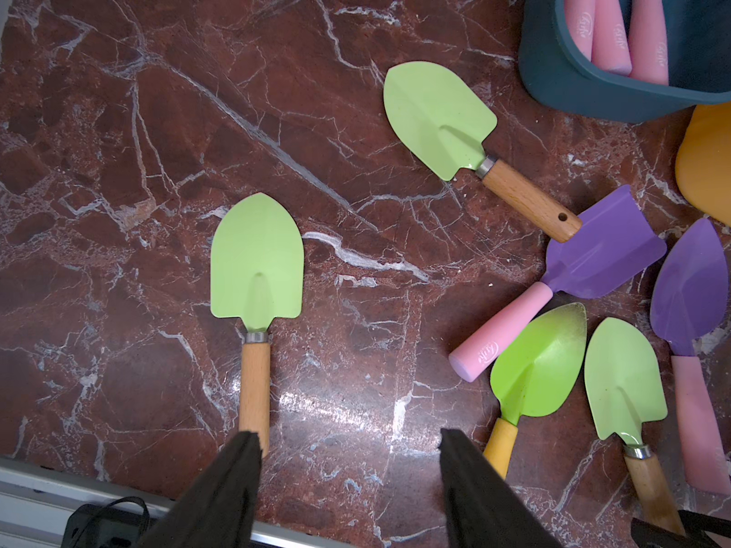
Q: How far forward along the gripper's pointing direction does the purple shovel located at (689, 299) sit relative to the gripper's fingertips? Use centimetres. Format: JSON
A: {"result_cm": 17.3}
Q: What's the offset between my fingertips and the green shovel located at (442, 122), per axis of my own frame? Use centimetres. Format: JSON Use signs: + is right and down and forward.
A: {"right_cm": 8.1, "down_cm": -7.7, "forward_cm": 22.5}
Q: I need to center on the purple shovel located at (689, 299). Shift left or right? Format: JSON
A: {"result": "right"}
